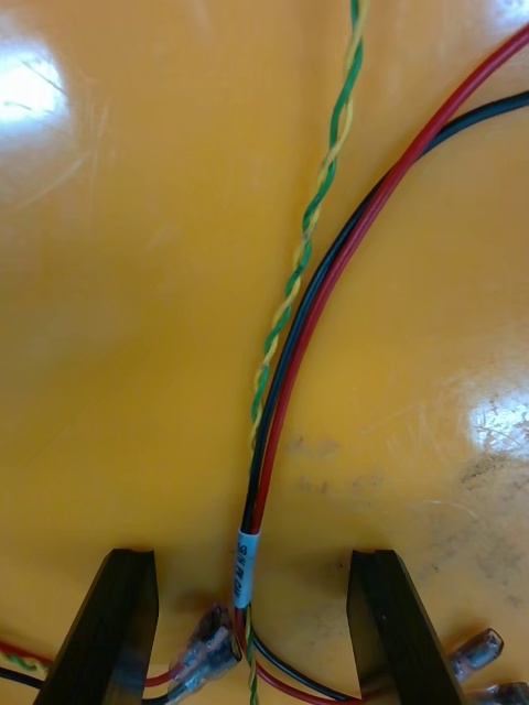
What's the distance between pixel (226, 596) and pixel (22, 310)?
A. 0.151 m B. 0.079 m C. 0.041 m
Answer:
B.
Say the depth of pixel (375, 326).
A. 0.341 m B. 0.160 m C. 0.035 m D. 0.075 m
Answer:
D.
Could you estimate how far pixel (486, 202) is from the camera?
A. 0.037 m B. 0.067 m
Answer:
B.
If I'm looking through this camera, how far away is pixel (22, 310)?
A. 0.160 m B. 0.015 m C. 0.073 m D. 0.034 m
Answer:
C.
At what distance from the camera does pixel (281, 570) appear?
A. 0.099 m B. 0.178 m
Answer:
A.
